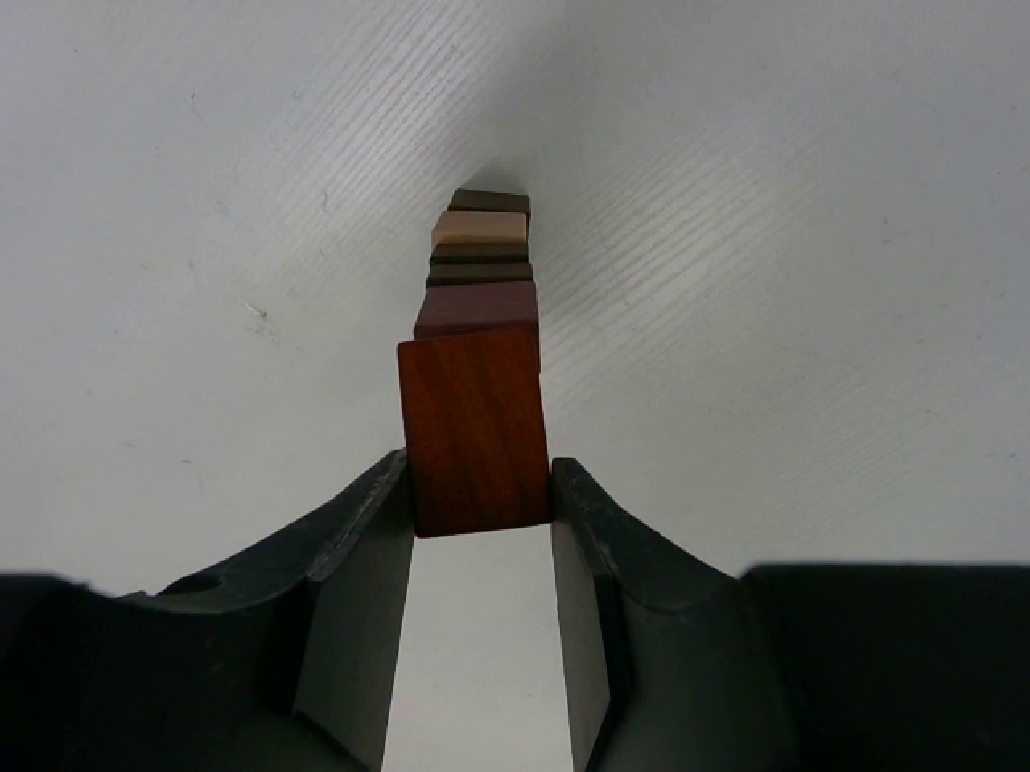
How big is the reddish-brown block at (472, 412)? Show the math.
Actual span ≈ 4.3 cm
Edges: (464, 335), (485, 529)
Apparent span = √((485 - 464)² + (529 - 335)²) = 195 px
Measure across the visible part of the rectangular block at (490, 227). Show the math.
Actual span ≈ 3.0 cm
Edges: (433, 229), (524, 226)
Apparent span = √((524 - 433)² + (229 - 226)²) = 91 px
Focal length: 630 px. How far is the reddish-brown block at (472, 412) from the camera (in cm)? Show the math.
Distance = focal length × actual span / apparent span = 630 × 4.3 / 195 = 13.9 cm
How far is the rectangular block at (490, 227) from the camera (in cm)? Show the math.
Distance = focal length × actual span / apparent span = 630 × 3.0 / 91 = 20.8 cm
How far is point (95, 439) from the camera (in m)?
0.31
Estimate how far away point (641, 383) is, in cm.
28.8
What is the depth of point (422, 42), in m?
0.22
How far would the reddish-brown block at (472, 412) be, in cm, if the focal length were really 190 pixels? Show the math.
Distance = focal length × actual span / apparent span = 190 × 4.3 / 195 = 4.2 cm
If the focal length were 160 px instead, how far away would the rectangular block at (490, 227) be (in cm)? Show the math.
Distance = focal length × actual span / apparent span = 160 × 3.0 / 91 = 5.3 cm
